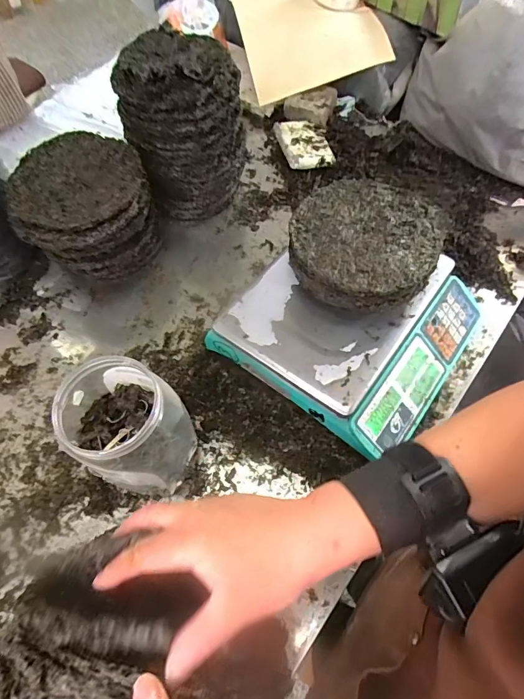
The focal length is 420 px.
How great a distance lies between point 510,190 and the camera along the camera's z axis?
0.891 m

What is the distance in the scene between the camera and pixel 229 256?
0.820 metres

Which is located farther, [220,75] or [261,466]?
[220,75]

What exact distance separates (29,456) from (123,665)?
47.0 cm

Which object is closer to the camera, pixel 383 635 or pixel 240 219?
pixel 383 635

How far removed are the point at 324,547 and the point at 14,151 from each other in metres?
1.141

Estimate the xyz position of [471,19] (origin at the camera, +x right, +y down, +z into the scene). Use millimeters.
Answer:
(394, -621, 784)

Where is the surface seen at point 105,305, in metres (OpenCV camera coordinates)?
(-0.289, -0.081, 0.770)

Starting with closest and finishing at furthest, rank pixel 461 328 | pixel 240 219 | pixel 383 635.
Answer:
pixel 383 635
pixel 461 328
pixel 240 219

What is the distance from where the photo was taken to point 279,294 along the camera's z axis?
63.3 cm

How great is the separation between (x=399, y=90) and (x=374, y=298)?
2.506 feet

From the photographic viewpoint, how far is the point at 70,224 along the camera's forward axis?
62.8 cm

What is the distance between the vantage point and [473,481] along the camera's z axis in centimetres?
26.7

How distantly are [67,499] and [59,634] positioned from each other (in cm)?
38.7

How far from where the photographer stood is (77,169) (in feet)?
2.219

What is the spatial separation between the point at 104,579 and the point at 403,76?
1193 mm

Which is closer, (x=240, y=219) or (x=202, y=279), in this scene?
(x=202, y=279)

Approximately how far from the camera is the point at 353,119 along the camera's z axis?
103.9 cm

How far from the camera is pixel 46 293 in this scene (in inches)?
30.93

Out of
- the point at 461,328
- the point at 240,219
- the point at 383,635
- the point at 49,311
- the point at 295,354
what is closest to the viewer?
the point at 383,635

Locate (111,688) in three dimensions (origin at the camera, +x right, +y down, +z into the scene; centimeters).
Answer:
(-8.2, 18.4, 22.7)

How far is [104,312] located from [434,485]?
657 mm

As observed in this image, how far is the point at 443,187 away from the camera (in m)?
0.850
